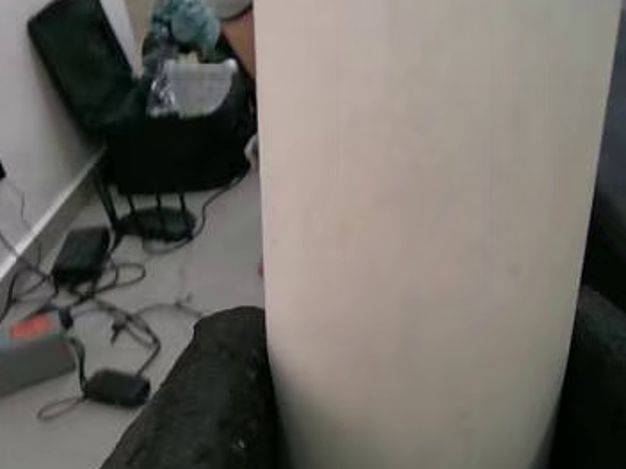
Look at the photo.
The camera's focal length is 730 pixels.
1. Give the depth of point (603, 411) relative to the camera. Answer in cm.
roughly 6.9 centimeters
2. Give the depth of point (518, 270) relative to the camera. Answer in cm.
roughly 6.3 centimeters
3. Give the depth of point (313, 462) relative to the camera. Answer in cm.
roughly 7.3 centimeters
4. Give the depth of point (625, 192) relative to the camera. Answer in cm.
roughly 39.0 centimeters
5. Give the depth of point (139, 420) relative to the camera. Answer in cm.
roughly 7.3 centimeters
